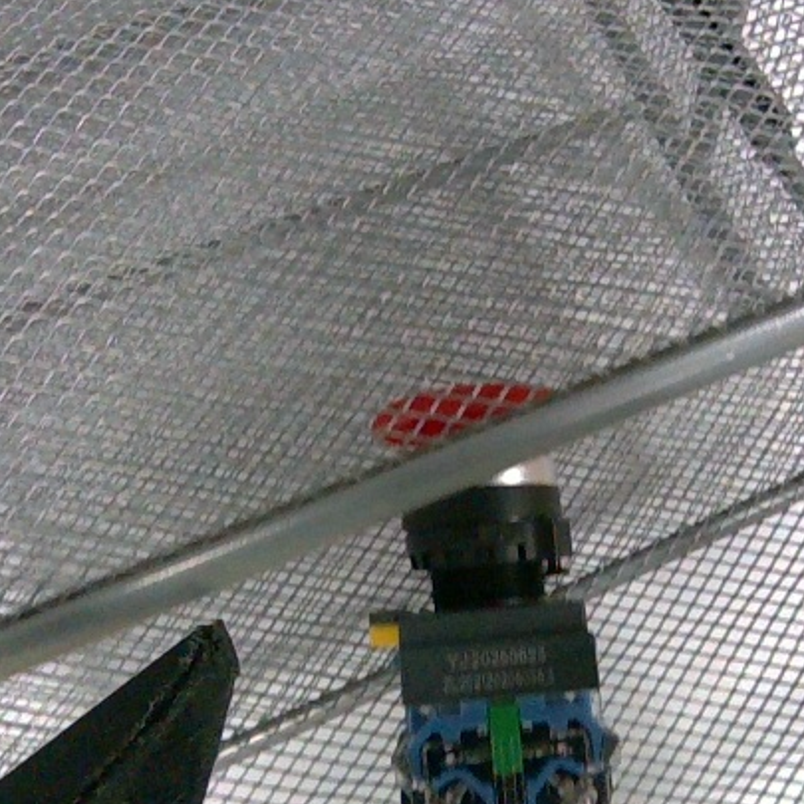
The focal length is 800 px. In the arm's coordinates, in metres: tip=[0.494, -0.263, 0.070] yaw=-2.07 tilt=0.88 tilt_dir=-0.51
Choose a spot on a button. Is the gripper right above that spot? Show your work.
Button: pixel (503, 723)
Spot straight below the gripper: (519, 661)
Gap right in the picture ~ -0.002 m
Gap up in the picture ~ -0.009 m
Picture right, in the arm's axes = (cos(yaw), sin(yaw)) = (cos(-2.07), sin(-2.07)) = (-0.479, -0.878)
Picture up, in the arm's axes = (-sin(yaw), cos(yaw)) = (0.878, -0.479)
Move = gap right * picture right + gap up * picture up = -0.002 * (-0.479, -0.878) + (-0.009) * (0.878, -0.479) = (-0.007, 0.006) m
Target = tip + move = (0.494, -0.263) + (-0.007, 0.006) = (0.487, -0.257) m
Distance to move = sqrt((-0.007)**2 + 0.006**2) = 0.009 m
Lined up (within 0.02 m)? 0.009 < 0.02, so yes
